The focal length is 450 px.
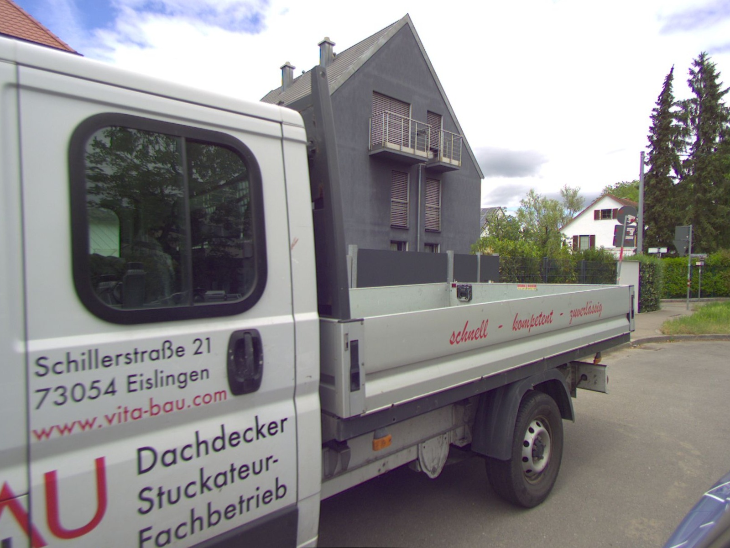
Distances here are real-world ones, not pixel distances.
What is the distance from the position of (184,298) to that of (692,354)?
9341mm

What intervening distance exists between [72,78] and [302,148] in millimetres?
820

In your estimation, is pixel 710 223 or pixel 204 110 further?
pixel 710 223

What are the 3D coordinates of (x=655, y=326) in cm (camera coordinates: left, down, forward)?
(-735, 129, 1167)

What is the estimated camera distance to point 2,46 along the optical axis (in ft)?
3.92

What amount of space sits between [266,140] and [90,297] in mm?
856

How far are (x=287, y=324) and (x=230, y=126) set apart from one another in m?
2.68

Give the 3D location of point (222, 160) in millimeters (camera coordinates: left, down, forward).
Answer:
(503, -384, 1580)

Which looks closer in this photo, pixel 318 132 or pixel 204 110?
pixel 204 110

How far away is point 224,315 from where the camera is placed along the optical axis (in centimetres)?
353

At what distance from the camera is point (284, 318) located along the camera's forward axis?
13.3 ft

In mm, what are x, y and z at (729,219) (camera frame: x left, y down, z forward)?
(-22428, -3245, 28462)

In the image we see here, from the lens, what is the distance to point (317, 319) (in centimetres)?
430

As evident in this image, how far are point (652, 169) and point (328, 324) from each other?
33.0 metres

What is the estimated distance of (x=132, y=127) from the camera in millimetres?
1426

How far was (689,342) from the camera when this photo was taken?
33.3 feet

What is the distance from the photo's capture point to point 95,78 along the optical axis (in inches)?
52.0

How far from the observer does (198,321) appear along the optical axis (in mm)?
3050

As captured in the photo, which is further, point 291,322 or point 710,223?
point 710,223

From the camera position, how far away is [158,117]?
4.72 feet

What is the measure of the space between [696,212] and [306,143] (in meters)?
34.8

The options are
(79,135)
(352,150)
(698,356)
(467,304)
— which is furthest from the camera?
(698,356)

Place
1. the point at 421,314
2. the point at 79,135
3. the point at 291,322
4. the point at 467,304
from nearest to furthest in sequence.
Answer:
the point at 79,135 < the point at 291,322 < the point at 421,314 < the point at 467,304
